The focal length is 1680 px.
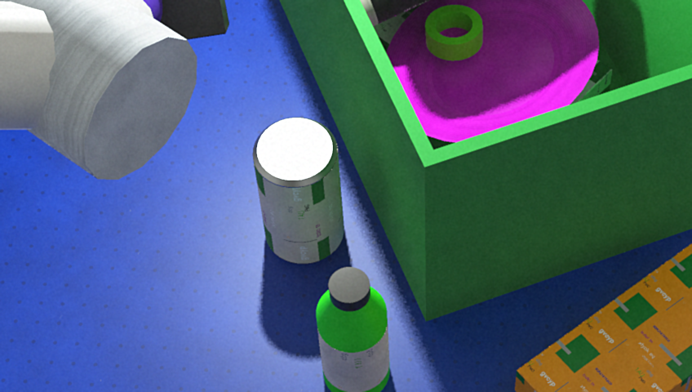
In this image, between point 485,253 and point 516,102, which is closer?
point 485,253

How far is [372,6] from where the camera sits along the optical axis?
1.393m

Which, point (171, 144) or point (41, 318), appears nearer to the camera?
point (41, 318)

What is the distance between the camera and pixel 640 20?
1383 millimetres

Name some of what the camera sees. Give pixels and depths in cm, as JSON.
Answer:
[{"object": "can", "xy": [299, 189], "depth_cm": 128.6}]

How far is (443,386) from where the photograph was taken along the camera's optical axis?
1315 mm

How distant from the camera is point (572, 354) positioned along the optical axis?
1286 millimetres

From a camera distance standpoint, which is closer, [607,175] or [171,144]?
[607,175]

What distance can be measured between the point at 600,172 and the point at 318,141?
217mm

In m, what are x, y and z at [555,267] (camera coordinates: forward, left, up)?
(1.353, -0.169, -0.058)

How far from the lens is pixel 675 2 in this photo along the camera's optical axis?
4.258ft

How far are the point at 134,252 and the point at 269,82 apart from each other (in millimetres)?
205

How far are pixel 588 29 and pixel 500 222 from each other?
0.224m

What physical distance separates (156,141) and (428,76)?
553mm

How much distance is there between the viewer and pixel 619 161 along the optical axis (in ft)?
4.114

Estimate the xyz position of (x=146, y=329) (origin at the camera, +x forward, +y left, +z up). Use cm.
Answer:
(135.5, 16.1, -10.8)

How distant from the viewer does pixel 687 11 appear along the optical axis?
128.0 cm

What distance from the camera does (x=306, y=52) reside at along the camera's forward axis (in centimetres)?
148.8
